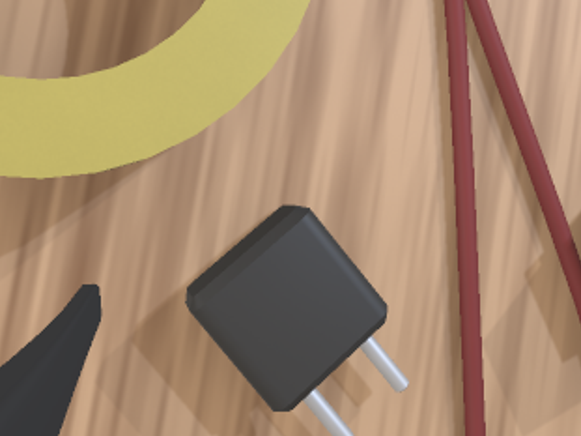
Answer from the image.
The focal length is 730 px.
Estimate the camera's range to the charger at x=292, y=313.
~17.4 cm.
Estimate the camera's range to point x=268, y=375.
~17.3 cm.
Estimate the camera's range to point x=127, y=45.
~18.1 cm.
